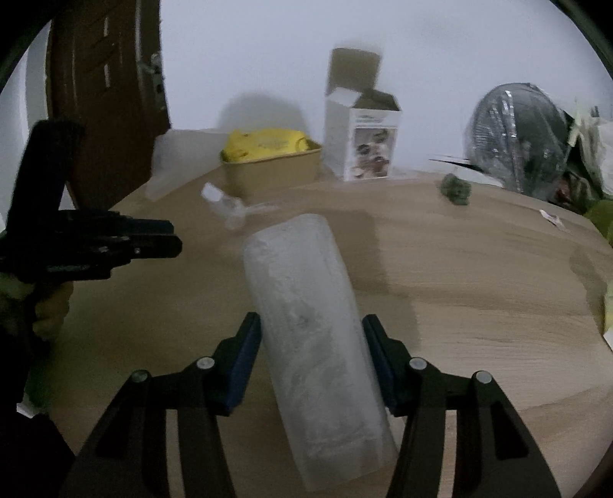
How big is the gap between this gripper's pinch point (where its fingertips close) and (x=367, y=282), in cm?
8.8

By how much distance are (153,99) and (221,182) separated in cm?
62.7

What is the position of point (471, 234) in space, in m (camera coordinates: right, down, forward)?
(0.206, -0.027, 0.248)

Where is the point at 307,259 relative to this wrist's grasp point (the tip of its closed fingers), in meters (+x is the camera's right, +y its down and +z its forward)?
(-0.002, -0.034, 0.001)

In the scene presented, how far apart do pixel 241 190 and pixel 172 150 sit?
13.7cm

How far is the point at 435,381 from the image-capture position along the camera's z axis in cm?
6.4

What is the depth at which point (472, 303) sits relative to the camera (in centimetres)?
17.0

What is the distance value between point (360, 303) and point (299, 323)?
3.52 inches

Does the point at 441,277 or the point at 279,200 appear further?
the point at 279,200

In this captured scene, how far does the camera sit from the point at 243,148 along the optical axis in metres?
0.315

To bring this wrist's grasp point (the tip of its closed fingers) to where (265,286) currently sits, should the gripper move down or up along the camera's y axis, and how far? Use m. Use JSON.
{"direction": "up", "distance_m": 0.020}

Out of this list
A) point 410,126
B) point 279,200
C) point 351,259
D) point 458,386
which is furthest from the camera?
point 410,126

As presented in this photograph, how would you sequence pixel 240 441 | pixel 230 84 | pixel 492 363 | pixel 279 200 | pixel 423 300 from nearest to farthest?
pixel 240 441, pixel 492 363, pixel 423 300, pixel 279 200, pixel 230 84

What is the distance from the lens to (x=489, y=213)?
0.289 metres

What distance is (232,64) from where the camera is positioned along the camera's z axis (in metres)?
0.442

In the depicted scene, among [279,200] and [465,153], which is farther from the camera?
[465,153]

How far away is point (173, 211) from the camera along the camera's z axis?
1.059ft

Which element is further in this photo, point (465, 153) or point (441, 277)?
point (465, 153)

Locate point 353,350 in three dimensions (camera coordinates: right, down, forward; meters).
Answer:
(0.019, 0.041, 0.094)

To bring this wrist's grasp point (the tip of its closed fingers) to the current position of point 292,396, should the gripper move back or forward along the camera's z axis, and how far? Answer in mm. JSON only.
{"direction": "back", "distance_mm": 41}

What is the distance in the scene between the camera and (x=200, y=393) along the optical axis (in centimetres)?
5.9

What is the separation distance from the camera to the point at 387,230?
0.259 meters

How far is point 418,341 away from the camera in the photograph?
0.496 feet

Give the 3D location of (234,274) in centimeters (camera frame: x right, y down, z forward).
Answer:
(-7.1, 1.8, 21.4)

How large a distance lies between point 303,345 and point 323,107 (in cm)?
61.7

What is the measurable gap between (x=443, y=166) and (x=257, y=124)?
572 millimetres

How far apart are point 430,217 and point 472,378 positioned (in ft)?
0.846
